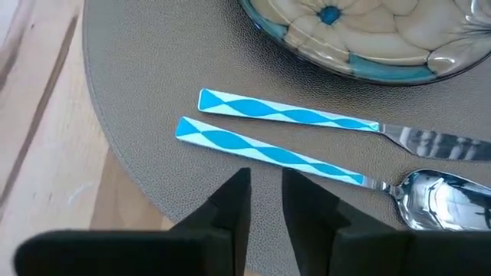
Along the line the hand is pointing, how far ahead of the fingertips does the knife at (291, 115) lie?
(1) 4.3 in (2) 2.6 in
(2)

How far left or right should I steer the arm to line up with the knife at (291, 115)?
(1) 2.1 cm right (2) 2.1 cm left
(1)

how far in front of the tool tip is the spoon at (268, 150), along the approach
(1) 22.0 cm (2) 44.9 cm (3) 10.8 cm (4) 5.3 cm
(4)

